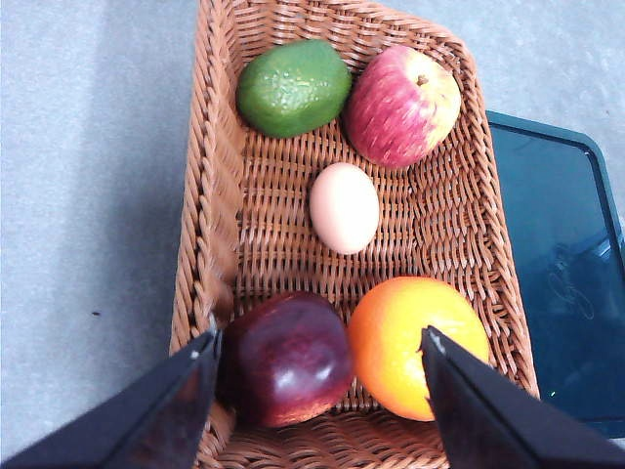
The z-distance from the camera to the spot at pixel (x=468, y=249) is 11.4in.
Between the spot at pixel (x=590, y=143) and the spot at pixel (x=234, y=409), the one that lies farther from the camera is the spot at pixel (x=590, y=143).
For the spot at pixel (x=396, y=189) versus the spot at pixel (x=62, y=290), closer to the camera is the spot at pixel (x=62, y=290).
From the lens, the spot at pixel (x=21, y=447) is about 8.2in away.
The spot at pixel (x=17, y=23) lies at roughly 10.9in from the camera.
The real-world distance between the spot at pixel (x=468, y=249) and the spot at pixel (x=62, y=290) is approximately 9.5in.
